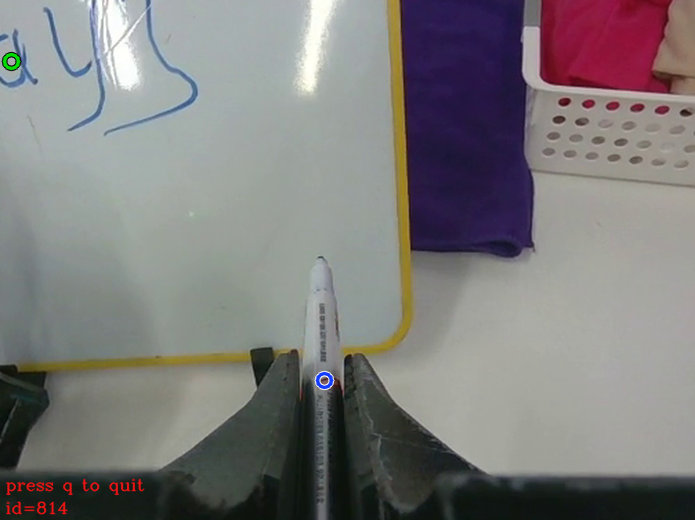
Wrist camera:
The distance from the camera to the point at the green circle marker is 27.9cm.
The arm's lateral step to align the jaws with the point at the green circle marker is 14.8cm left.
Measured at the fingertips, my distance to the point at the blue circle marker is 1.2cm.
